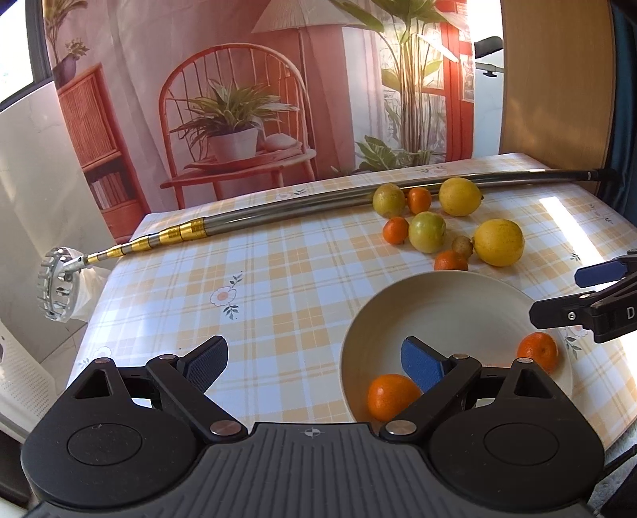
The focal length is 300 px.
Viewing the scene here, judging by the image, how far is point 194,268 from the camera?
413mm

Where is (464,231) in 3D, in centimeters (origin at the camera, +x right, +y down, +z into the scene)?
(22.5, -5.5, 39.8)

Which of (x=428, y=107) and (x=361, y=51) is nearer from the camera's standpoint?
(x=361, y=51)

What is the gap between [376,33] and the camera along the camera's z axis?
63.9 cm

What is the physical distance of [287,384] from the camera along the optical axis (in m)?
0.257

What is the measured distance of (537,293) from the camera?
284 millimetres

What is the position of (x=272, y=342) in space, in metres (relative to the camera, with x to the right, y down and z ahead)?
(-0.040, 0.076, 0.296)

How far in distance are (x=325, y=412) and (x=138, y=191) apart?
40.97 inches

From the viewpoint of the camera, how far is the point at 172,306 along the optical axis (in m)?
0.358

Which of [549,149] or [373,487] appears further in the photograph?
[549,149]

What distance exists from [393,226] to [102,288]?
60.3 centimetres

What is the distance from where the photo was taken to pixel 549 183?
48.2 centimetres

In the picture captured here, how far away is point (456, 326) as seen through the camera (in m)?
0.266

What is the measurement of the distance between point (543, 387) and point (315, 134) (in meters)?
0.906

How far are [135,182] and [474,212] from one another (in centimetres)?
105.0

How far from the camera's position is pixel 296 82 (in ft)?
2.410

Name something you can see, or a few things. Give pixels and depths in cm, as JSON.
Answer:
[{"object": "cream plate", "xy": [446, 303], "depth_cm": 28.4}, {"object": "checked tablecloth", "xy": [255, 279], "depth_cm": 37.8}]

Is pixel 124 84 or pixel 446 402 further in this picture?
pixel 124 84
